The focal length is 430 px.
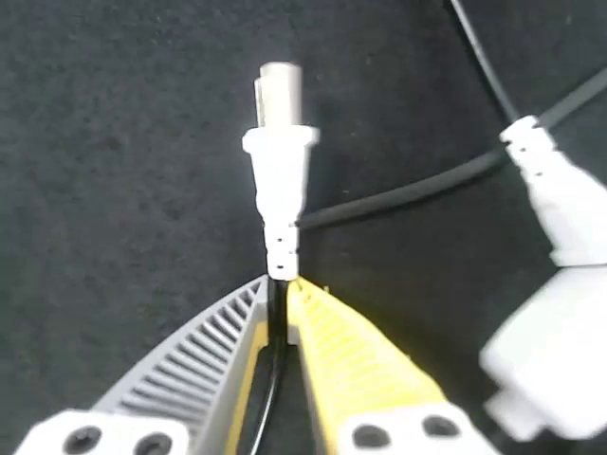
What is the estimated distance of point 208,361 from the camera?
0.094 m

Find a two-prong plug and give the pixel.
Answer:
[279, 162]

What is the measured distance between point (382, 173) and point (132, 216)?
2.71 inches

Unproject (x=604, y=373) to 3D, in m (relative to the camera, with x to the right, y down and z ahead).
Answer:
(0.071, 0.034, 0.098)

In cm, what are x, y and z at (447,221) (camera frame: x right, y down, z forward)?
(4.2, 0.0, 11.8)

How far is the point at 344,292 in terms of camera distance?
0.120 m

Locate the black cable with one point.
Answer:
[273, 318]

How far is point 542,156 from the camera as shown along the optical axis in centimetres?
11.3

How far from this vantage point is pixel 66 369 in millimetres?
118

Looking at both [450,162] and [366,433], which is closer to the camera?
[366,433]

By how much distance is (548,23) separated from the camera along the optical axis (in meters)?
0.116

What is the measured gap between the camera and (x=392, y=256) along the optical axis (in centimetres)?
11.9

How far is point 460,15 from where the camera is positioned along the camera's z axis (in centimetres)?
11.6

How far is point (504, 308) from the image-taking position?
0.385ft

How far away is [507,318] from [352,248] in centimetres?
4.6

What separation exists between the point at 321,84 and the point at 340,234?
0.135 feet

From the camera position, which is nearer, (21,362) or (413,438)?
(413,438)

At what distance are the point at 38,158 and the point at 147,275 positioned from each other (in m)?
0.044
